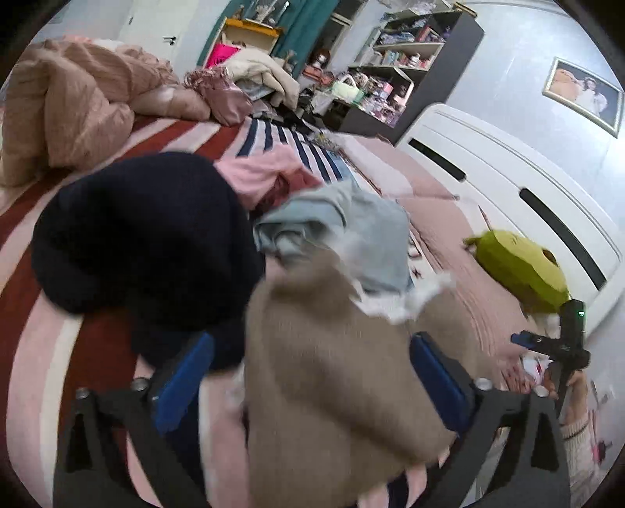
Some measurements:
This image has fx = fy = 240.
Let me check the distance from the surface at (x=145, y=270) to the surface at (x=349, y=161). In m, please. 1.093 metres or so.
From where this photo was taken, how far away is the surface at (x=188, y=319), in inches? It's 7.6 inches away.
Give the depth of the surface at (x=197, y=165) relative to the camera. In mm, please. Roughly 196 millimetres.
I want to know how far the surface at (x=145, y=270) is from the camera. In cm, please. Estimated at 16.5 centimetres.
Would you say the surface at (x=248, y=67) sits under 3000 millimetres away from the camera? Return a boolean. True
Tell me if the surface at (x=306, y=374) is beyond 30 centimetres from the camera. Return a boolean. False
